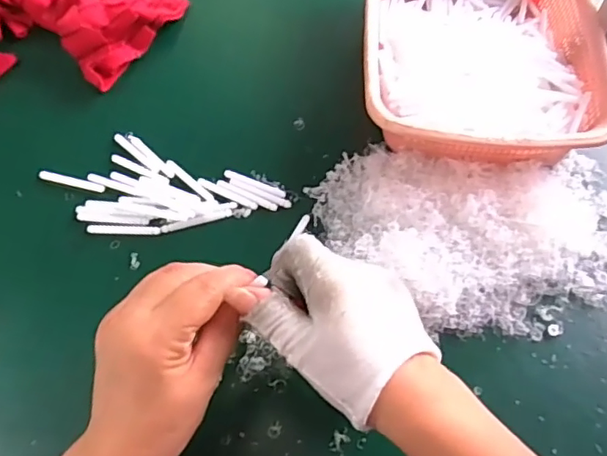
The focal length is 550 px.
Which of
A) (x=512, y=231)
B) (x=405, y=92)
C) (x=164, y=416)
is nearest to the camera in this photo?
(x=164, y=416)

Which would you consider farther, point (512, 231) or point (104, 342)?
point (512, 231)

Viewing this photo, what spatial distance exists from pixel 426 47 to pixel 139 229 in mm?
317

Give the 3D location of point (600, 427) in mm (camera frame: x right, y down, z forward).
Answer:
(213, 143, 385)

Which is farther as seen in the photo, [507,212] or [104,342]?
[507,212]

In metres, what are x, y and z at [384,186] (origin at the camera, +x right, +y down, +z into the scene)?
(0.067, -0.034, 0.446)

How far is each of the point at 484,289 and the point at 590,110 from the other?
190 mm

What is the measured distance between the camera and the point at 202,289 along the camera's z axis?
315 millimetres

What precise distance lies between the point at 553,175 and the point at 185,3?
0.429 metres

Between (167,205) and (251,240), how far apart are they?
79 millimetres

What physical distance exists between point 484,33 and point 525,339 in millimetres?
313

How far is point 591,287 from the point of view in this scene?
426 millimetres

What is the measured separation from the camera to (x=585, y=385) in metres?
0.398

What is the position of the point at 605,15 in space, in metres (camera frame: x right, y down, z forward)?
(0.285, -0.201, 0.482)

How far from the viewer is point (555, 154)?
47.1 centimetres

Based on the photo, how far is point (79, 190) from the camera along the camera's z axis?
0.489 metres

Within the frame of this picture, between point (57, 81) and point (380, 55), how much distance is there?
1.044ft

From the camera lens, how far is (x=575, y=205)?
45.5 centimetres

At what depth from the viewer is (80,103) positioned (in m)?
0.541

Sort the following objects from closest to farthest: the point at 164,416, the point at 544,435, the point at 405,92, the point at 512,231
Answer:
the point at 164,416 → the point at 544,435 → the point at 512,231 → the point at 405,92

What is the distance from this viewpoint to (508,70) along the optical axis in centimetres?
50.3

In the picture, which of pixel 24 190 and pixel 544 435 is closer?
pixel 544 435

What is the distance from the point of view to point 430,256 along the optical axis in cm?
42.1
